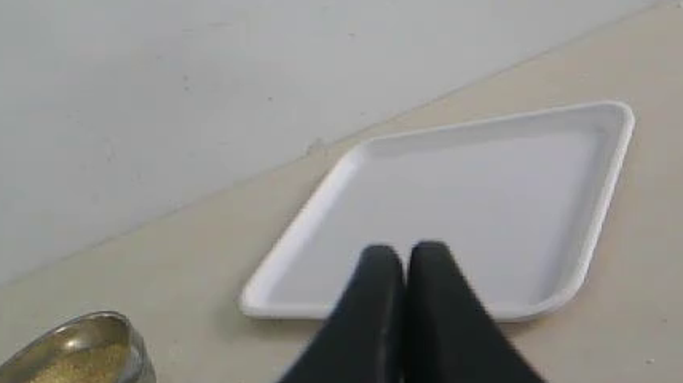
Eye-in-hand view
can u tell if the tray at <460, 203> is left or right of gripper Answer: right
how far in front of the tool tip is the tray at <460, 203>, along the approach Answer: 14.9 in
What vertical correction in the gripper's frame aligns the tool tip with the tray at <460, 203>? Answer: 7.5 in down
